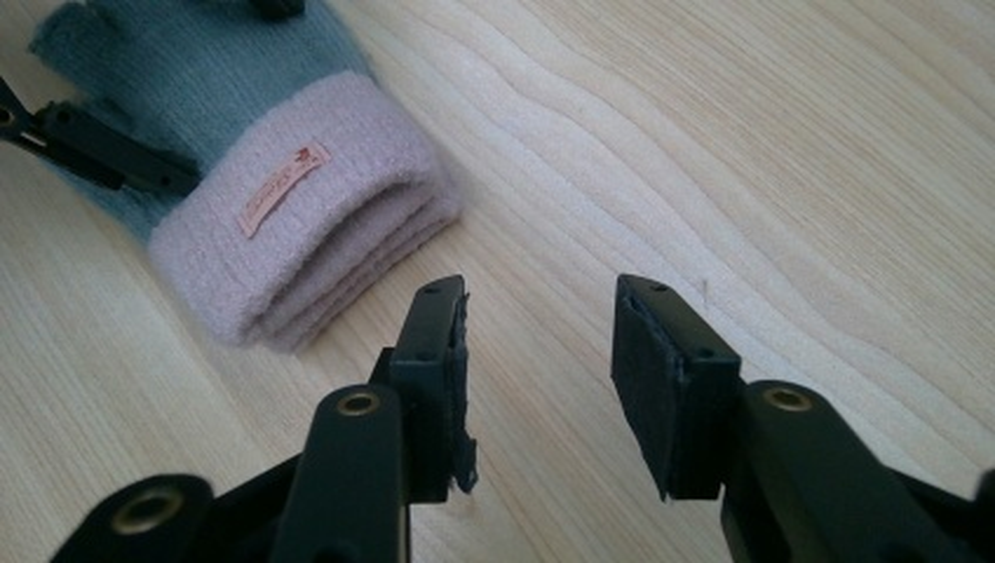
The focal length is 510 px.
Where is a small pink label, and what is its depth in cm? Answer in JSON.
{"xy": [313, 155], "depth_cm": 14.3}
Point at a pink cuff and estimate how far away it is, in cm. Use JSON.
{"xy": [271, 280], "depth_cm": 13.5}
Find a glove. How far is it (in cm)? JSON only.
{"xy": [242, 92], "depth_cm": 17.8}
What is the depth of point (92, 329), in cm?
16.9
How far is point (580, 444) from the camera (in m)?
0.15
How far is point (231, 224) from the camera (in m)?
0.14
